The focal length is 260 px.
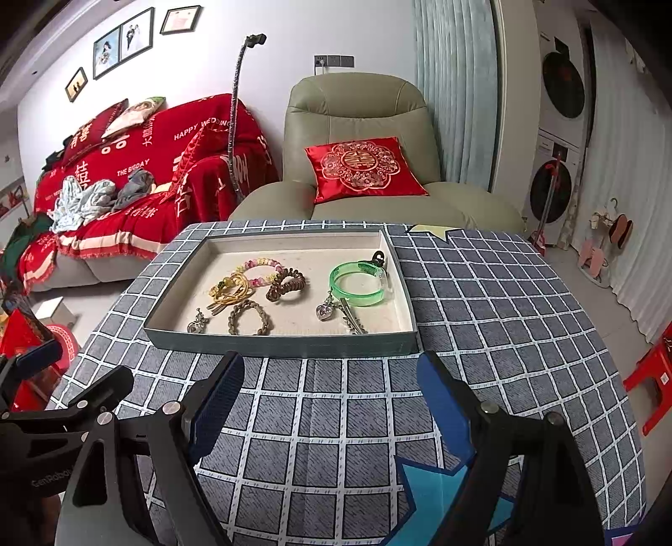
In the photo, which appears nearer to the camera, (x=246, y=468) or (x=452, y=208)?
(x=246, y=468)

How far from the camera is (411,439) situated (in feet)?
0.578

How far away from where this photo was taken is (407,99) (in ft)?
3.371

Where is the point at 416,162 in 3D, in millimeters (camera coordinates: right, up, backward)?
(417, 598, -1089)

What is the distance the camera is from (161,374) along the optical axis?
0.225 meters

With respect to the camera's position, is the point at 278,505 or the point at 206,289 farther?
the point at 206,289

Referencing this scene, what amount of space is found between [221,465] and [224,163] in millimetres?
985

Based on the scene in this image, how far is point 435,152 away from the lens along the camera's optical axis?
1111 millimetres

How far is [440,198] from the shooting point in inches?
32.57

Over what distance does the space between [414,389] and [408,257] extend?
0.225 meters

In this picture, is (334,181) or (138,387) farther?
(334,181)

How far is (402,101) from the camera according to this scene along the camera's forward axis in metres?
1.030

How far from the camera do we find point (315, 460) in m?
0.167

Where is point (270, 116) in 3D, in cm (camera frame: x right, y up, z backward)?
(-38.6, 111.7, -140.3)

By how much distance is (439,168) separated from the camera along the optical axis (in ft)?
3.710

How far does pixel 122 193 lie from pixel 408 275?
1597 mm

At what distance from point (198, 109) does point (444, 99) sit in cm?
140.3

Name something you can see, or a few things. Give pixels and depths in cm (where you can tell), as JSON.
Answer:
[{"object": "round table", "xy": [525, 336], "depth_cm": 24.6}, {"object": "shallow grey tray", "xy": [277, 345], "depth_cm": 23.4}, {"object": "yellow cord bracelet", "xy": [231, 290]}, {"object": "red stool", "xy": [657, 367]}, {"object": "braided olive bracelet", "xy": [248, 317]}, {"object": "brown coil hair tie", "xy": [287, 284]}]
